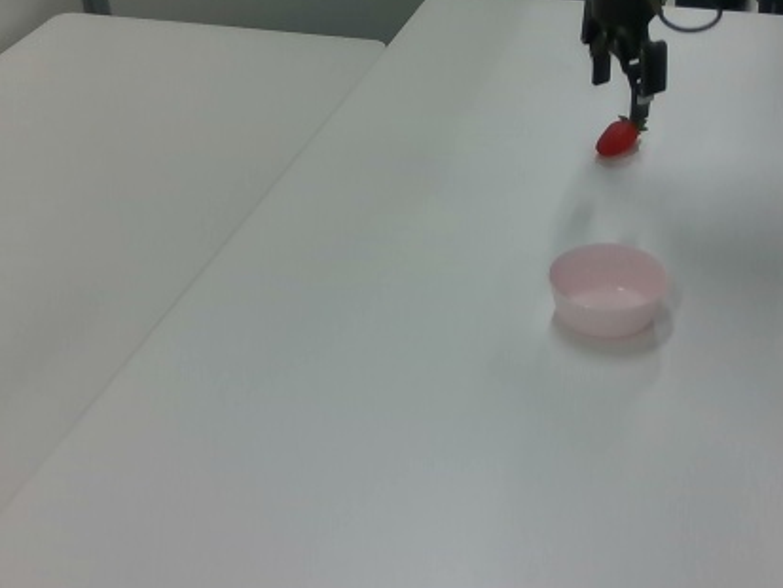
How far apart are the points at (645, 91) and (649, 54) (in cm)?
4.4
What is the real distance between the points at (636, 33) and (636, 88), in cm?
6.2
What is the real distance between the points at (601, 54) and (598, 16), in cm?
10.1
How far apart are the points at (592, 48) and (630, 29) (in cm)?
9.8
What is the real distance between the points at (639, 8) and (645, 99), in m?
0.11
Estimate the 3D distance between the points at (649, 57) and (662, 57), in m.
0.02
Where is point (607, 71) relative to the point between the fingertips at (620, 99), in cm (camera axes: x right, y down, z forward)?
-1.1, -3.9, 2.4
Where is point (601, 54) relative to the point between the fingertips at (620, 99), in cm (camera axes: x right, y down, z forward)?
-2.1, -5.5, 0.7
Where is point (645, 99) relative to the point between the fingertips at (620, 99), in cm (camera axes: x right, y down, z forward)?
1.5, 1.0, -5.7
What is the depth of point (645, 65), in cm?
126.5
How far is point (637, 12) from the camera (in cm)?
125.9
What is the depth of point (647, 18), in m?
1.27
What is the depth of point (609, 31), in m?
1.32
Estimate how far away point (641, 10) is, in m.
1.26
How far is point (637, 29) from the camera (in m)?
1.27
